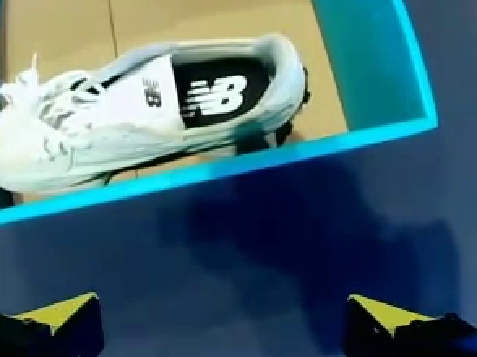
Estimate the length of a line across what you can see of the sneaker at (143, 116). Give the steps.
Actual span ≈ 8.0 cm
Opposite edges: (135, 51), (149, 164)
Apparent span = √((149 − 135)² + (164 − 51)²) = 114 px
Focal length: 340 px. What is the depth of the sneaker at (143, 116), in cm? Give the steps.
Depth = focal length × actual span ÷ apparent span = 340 × 8.0 ÷ 114 = 23.9 cm
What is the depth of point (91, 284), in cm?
31.7
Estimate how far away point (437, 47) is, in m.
0.327
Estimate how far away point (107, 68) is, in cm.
22.2
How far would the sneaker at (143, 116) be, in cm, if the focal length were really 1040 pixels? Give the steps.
Depth = focal length × actual span ÷ apparent span = 1040 × 8.0 ÷ 114 = 73.0 cm
